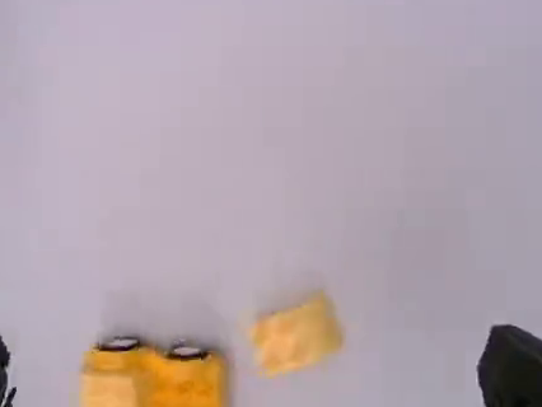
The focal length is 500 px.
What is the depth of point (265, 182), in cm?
31.4
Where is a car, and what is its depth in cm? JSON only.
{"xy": [152, 391], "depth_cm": 30.3}
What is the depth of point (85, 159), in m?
0.358
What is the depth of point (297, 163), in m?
0.309
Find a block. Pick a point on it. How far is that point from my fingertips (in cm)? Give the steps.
Where the fingertips would meet: pixel (246, 356), depth: about 9.5 cm
Block: pixel (295, 333), depth: about 28.7 cm
Forward = object depth - fingertip depth = 28.7 - 9.5 = 19.2 cm
Right of the fingertips: about 2.9 cm
Down from the fingertips: about 5.7 cm
Total distance = sqrt(forward^2 + right^2 + down^2) = sqrt(19.2^2 + 2.9^2 + 5.7^2) = 20.2 cm
